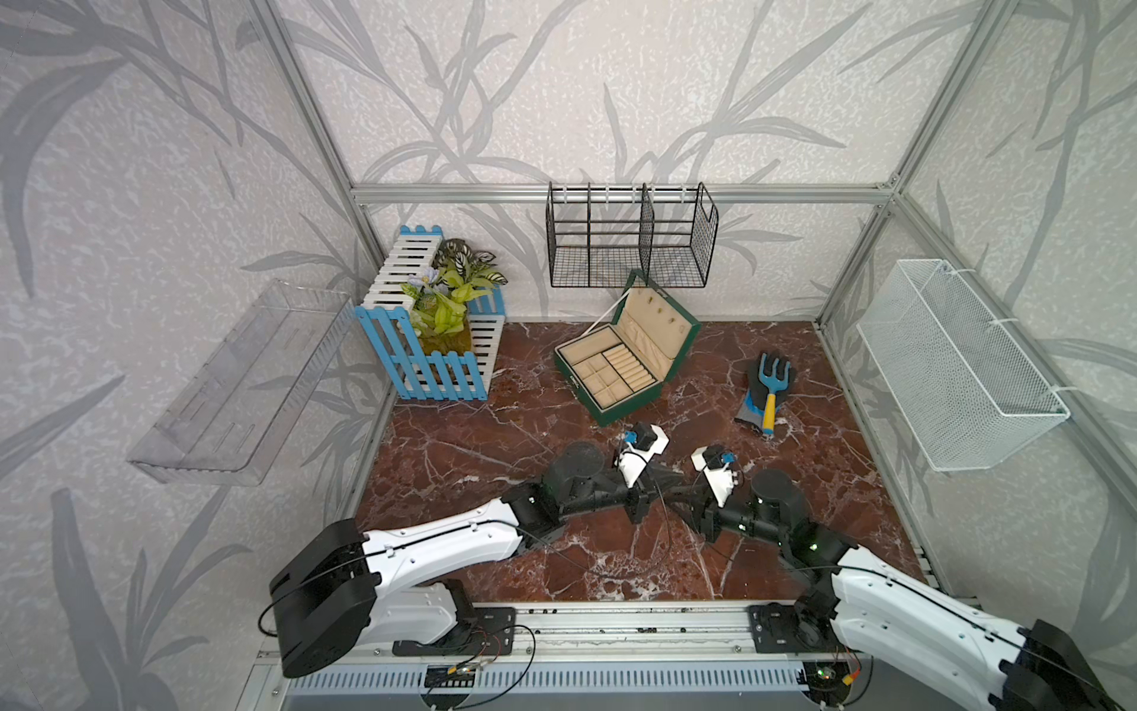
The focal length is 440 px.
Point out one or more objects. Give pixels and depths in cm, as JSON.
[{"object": "green jewelry box beige lining", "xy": [613, 368], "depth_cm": 105.2}, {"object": "grey black garden glove", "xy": [750, 415], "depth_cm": 103.0}, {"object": "blue yellow garden fork", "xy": [773, 382], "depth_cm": 106.9}, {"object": "artificial green plant", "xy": [439, 296], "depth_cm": 89.9}, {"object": "blue white picket fence planter", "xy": [385, 314], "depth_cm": 86.4}]
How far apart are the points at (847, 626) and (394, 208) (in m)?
1.16
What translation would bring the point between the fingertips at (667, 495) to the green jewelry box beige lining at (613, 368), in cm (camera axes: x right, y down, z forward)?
-8.5, -21.8, 27.6
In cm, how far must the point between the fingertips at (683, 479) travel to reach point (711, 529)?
9.1
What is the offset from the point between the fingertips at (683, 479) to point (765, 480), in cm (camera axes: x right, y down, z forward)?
10.9, -1.3, -5.4
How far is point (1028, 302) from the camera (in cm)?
69.4
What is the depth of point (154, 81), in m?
0.56
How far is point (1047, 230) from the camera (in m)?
0.66
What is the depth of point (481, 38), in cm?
76.4
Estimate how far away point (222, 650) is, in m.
0.66
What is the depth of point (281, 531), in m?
0.79
